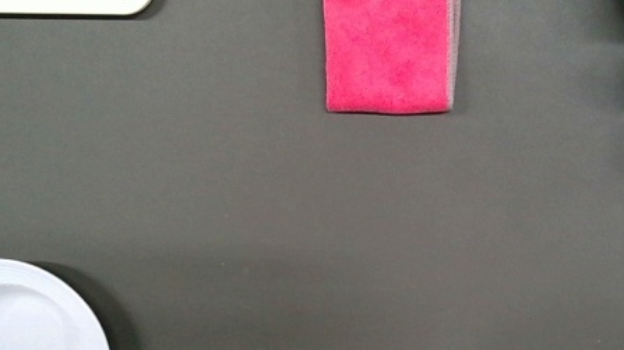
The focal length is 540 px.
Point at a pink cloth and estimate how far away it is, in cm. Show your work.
Location: (391, 25)
Edge pixels: (325, 43), (457, 43)
Apparent span = 457 - 325 = 132 px
Actual span ≈ 12.3 cm
Distance = focal length * actual span / apparent span = 540 * 12.3 / 132 = 50.3 cm
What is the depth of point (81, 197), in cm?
58.2
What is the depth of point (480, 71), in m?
0.514
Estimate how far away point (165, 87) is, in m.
0.545
